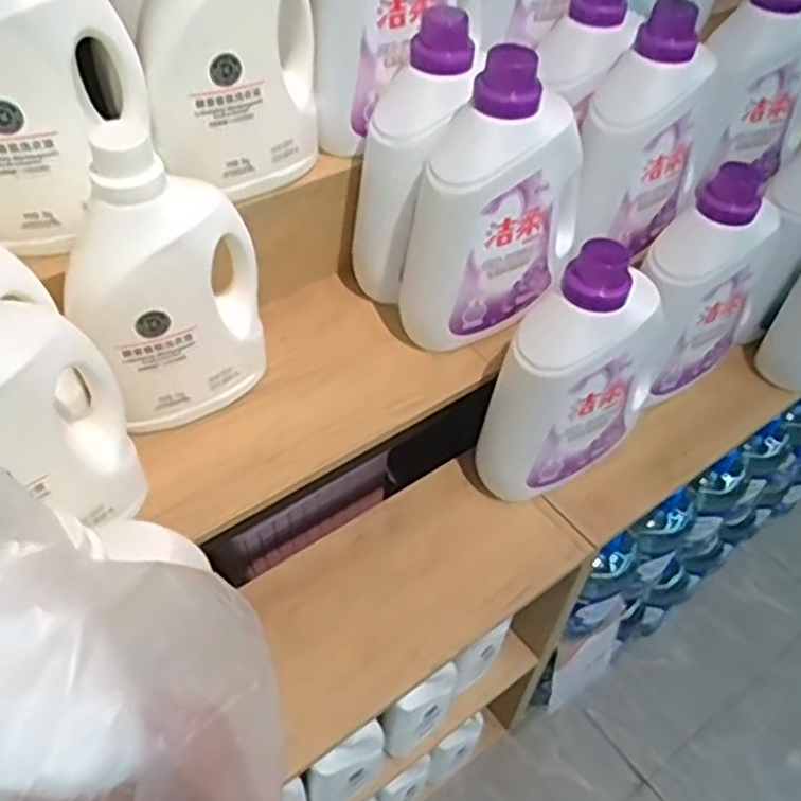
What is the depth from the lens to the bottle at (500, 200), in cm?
84.9
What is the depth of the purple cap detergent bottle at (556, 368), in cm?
85.9
